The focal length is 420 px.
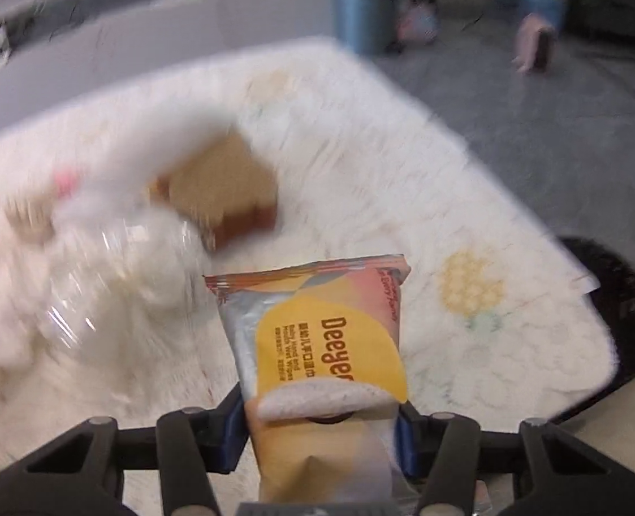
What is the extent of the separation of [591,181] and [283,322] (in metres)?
1.157

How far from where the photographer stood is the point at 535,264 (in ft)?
0.852

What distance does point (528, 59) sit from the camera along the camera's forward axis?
137.4 cm

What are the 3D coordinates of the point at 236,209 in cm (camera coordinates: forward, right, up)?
(26.0, -5.0, 3.0)

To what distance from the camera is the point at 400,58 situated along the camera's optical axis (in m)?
1.470

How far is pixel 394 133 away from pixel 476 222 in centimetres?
12.7

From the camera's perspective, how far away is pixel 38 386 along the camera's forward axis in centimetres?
21.4

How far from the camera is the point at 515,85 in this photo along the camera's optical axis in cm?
133.1

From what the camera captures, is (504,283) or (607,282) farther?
(607,282)

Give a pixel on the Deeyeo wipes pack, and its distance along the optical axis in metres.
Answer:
(321, 330), 0.116 metres

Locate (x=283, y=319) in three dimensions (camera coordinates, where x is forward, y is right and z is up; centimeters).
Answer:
(12.0, -1.0, -1.7)

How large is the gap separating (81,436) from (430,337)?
0.193 meters

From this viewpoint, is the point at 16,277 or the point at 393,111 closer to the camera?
the point at 16,277

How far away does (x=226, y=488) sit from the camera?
0.180 meters

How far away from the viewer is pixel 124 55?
1371mm

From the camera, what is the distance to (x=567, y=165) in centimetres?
100.3

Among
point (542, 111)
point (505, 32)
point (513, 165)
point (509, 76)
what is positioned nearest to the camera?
point (513, 165)

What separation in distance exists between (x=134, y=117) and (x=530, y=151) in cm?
101.7
